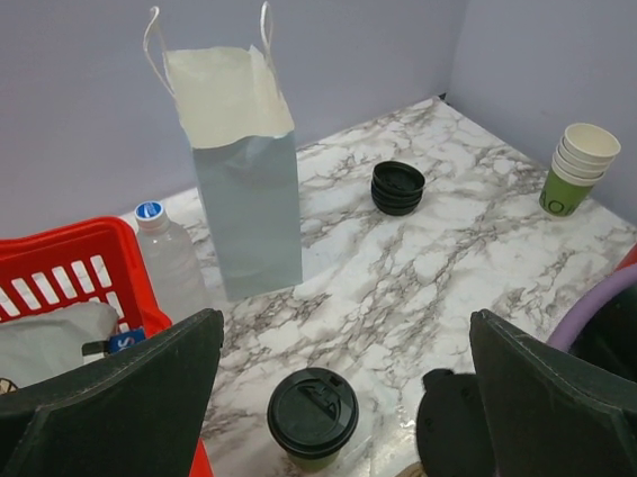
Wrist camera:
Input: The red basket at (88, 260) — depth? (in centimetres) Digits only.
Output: 40.8
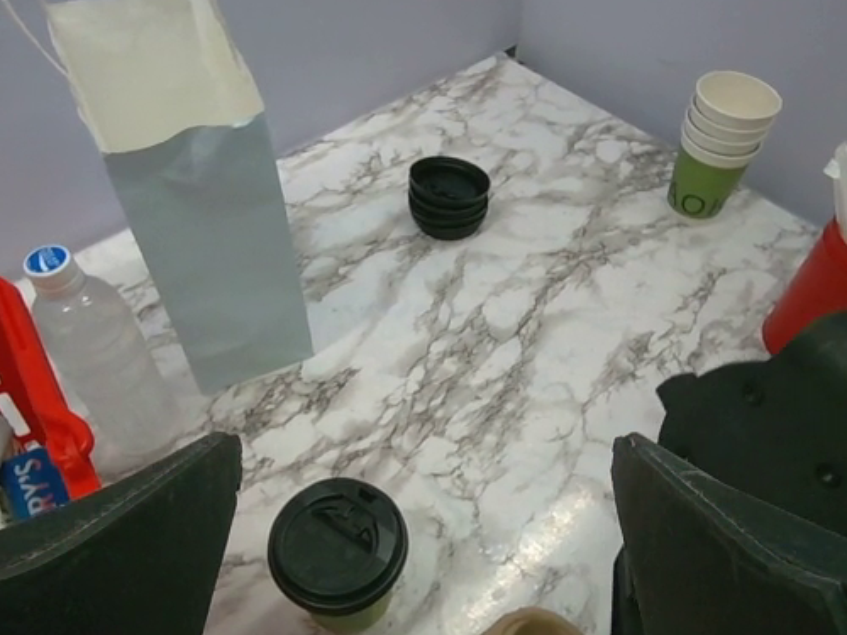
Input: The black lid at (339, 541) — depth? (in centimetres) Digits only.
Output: 42.3
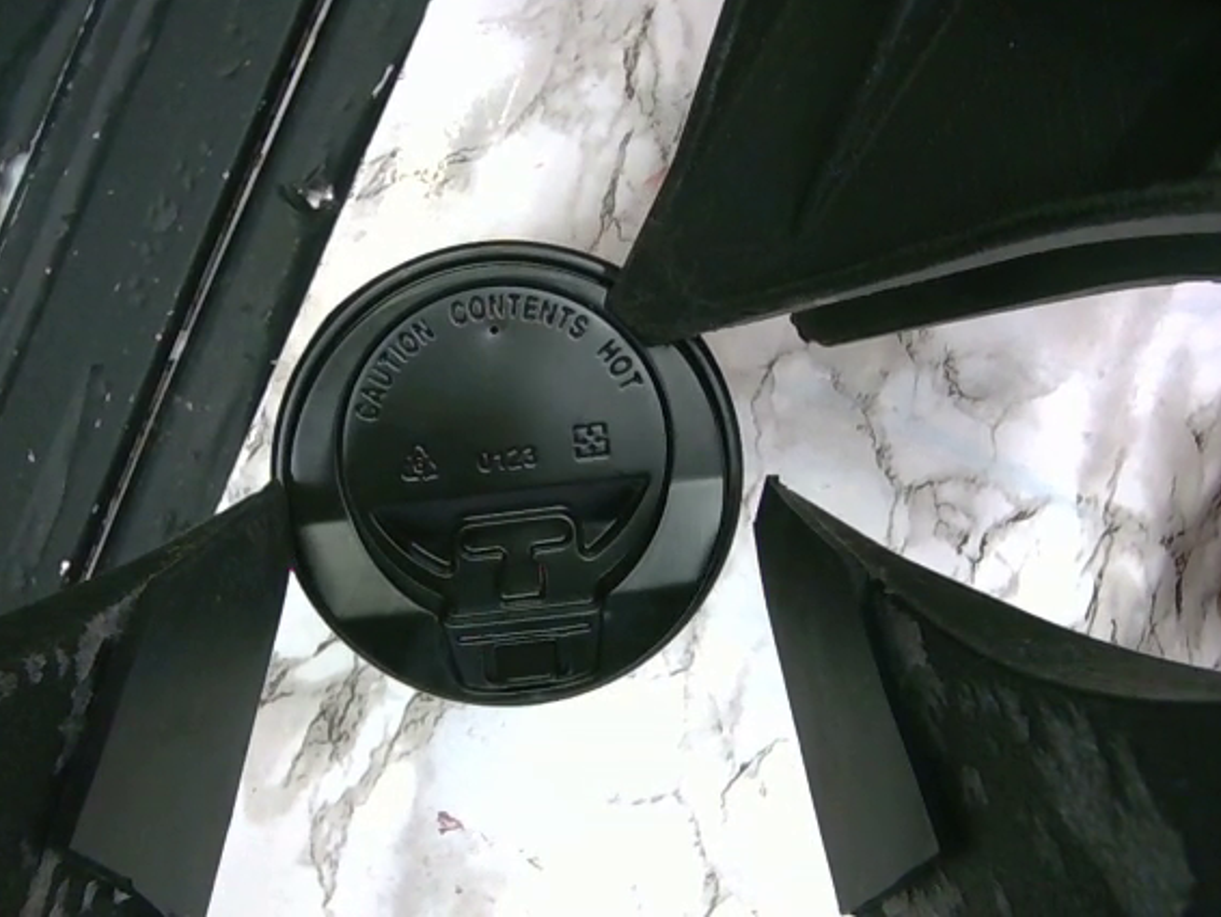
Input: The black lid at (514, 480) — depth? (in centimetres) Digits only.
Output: 14.9
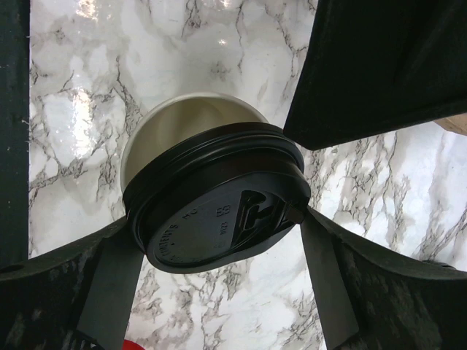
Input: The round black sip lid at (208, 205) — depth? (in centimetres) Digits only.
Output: 10.8
